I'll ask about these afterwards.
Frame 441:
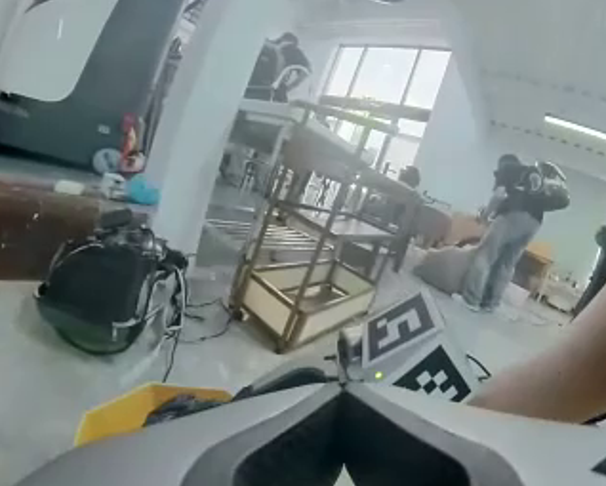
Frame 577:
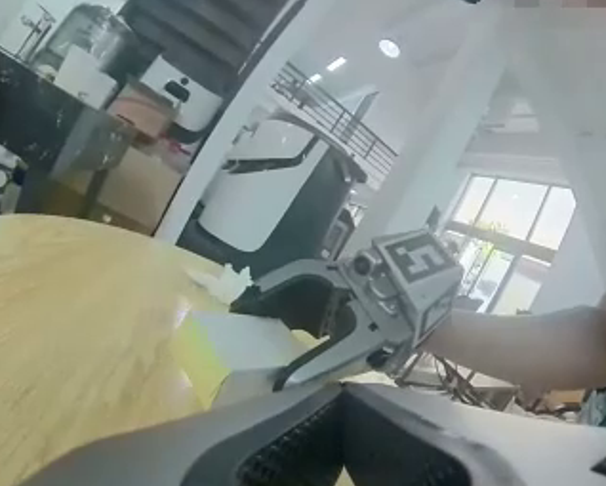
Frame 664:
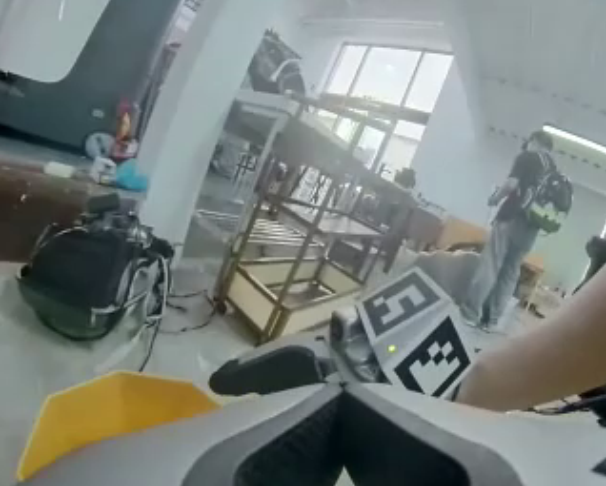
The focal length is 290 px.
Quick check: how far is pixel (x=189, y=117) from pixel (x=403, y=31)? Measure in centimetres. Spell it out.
Six hundred sixty-one centimetres.
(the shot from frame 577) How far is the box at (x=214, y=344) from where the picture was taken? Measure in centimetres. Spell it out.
Nineteen centimetres.
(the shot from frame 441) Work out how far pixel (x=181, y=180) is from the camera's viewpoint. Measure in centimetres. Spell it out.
One hundred six centimetres.
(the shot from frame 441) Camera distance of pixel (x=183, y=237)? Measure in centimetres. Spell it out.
One hundred seventeen centimetres.
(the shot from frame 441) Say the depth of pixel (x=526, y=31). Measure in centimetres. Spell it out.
Two hundred one centimetres.
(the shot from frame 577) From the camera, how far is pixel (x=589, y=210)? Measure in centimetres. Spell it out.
Two hundred forty-one centimetres.
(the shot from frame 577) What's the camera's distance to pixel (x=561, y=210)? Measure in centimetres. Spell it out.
Four hundred fifty-seven centimetres.
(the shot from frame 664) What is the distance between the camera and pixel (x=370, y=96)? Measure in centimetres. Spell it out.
Five hundred ninety centimetres.
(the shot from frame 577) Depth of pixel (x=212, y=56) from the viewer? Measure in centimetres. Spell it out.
Two hundred forty-one centimetres.
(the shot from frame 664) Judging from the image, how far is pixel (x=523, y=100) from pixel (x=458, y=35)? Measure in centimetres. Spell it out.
One hundred seventy-three centimetres.
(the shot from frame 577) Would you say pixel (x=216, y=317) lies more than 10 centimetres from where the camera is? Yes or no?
Yes.
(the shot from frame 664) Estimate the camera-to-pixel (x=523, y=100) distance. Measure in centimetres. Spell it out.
Three hundred fifteen centimetres.
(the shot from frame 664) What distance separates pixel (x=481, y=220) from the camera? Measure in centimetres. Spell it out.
Four hundred sixty centimetres.
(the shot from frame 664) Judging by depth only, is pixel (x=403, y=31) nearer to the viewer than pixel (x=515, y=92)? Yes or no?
No.
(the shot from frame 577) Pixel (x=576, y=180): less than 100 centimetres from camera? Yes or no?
No.
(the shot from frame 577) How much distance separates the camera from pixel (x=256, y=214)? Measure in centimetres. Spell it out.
One hundred fifty-five centimetres.
